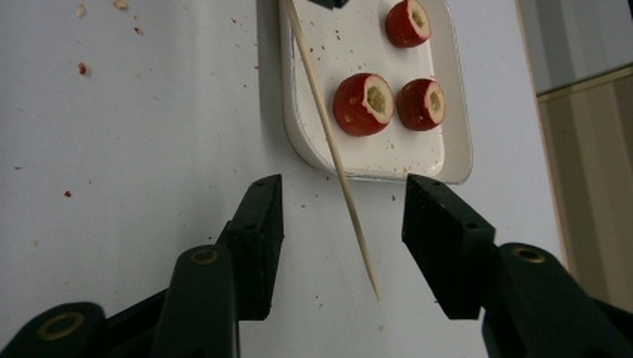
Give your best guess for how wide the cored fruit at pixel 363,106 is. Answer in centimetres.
3.1
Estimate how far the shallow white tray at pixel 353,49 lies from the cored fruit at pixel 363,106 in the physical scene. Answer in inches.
2.0
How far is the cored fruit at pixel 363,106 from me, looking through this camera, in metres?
0.152
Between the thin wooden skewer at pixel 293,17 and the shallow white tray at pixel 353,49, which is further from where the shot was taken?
shallow white tray
